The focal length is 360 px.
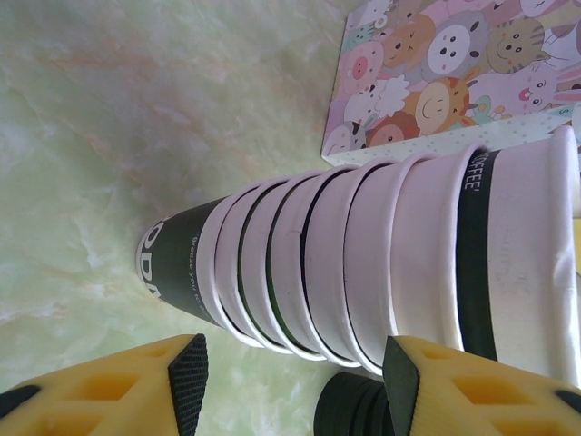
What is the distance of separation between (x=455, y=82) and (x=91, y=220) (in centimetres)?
31.3

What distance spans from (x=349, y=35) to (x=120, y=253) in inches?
14.64

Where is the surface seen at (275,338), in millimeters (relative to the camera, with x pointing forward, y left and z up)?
(151, 6, -51)

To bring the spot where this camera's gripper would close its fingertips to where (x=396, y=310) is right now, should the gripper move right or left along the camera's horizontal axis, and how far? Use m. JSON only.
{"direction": "right", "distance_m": 0.031}

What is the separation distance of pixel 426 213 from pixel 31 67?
233 millimetres

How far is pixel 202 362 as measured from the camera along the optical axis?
9.0 centimetres

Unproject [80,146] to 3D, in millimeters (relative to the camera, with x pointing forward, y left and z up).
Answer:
(223, 133, 45)

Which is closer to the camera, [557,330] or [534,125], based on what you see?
[557,330]

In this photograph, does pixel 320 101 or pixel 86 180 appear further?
pixel 320 101

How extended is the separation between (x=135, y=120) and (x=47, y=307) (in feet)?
0.436

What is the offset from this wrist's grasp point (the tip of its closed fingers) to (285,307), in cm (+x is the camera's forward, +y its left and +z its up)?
(4.3, 0.3, -0.5)

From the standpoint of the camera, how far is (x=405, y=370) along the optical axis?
7.5 centimetres

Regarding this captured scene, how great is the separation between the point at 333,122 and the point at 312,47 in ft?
0.289

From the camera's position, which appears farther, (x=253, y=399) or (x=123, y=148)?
(x=253, y=399)

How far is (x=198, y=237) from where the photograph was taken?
17.7 cm

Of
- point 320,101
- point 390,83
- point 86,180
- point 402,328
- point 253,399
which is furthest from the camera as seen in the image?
point 320,101

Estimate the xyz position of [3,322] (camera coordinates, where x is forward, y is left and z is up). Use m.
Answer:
(0.191, 0.155, -0.056)

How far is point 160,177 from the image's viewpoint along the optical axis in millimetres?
261

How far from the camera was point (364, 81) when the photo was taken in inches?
15.54

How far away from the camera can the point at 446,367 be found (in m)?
0.070

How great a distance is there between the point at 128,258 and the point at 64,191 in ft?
0.189

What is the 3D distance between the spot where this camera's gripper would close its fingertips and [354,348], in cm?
3.8

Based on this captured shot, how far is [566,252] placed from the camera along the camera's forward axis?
0.262ft

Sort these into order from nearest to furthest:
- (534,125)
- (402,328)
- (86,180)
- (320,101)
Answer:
(402,328) → (86,180) → (534,125) → (320,101)

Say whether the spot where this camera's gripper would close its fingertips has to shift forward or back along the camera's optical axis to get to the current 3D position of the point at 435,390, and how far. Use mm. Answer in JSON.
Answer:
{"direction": "back", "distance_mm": 33}

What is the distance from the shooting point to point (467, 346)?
0.096 m

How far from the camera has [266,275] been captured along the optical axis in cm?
14.2
